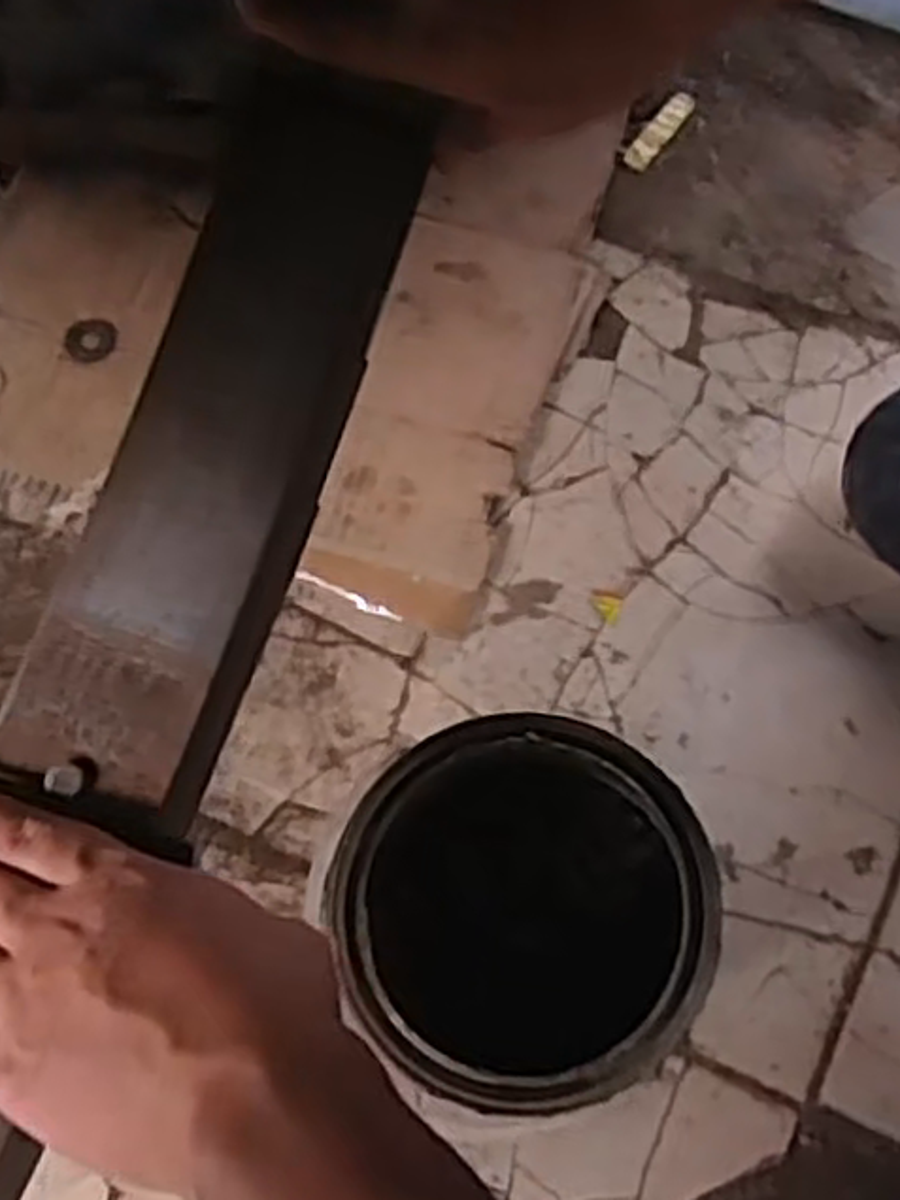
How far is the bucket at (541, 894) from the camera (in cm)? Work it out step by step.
Opposite edges: (307, 914), (723, 912)
Physical size ≈ 18.5 cm
Apparent size = √((723 − 307)² + (914 − 912)²) = 416 px
Focal length ≈ 1260 px
Distance from the camera = focal length × physical size ÷ apparent size = 1260 × 18.5 ÷ 416 = 56.0 cm
